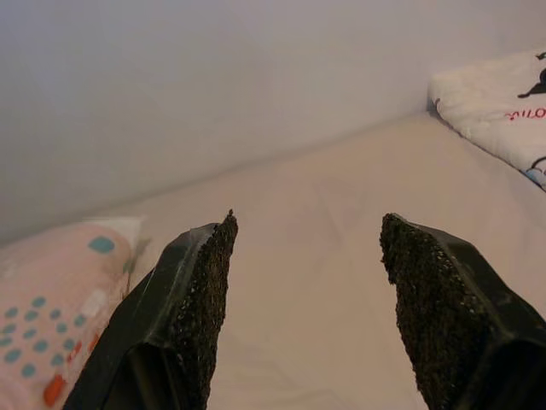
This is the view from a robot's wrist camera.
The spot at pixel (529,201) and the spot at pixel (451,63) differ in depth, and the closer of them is the spot at pixel (529,201).
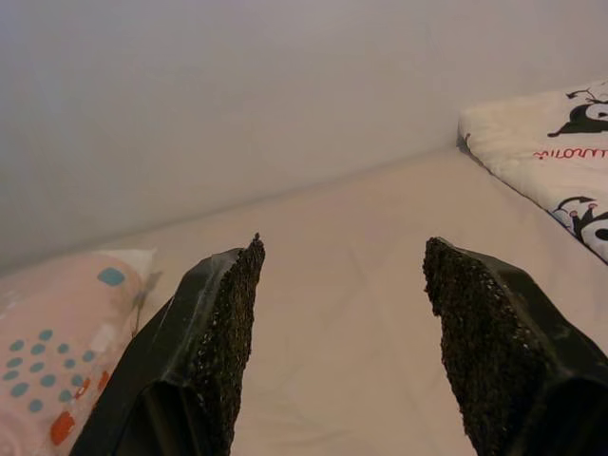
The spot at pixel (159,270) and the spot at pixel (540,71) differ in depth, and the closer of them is the spot at pixel (159,270).
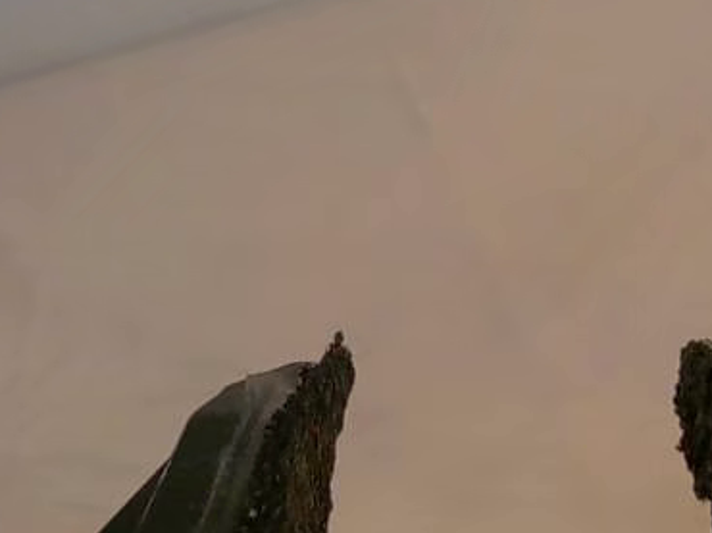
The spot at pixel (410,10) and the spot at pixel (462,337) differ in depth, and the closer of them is the spot at pixel (462,337).
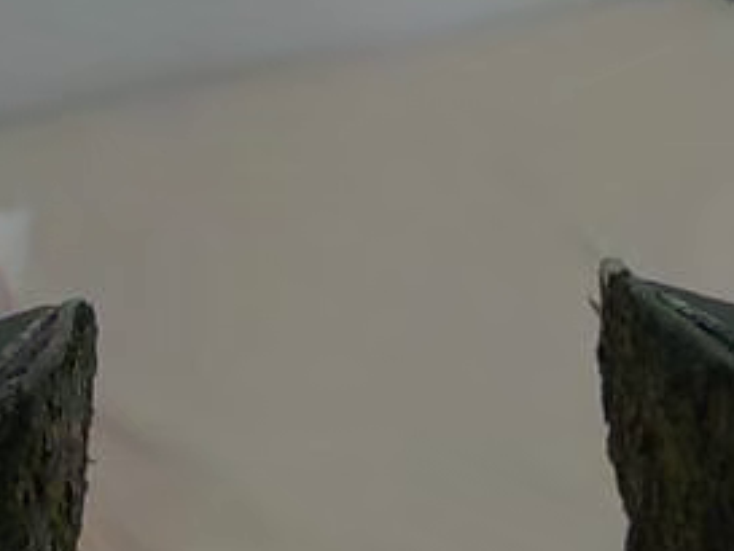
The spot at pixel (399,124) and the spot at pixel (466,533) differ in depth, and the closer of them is the spot at pixel (466,533).
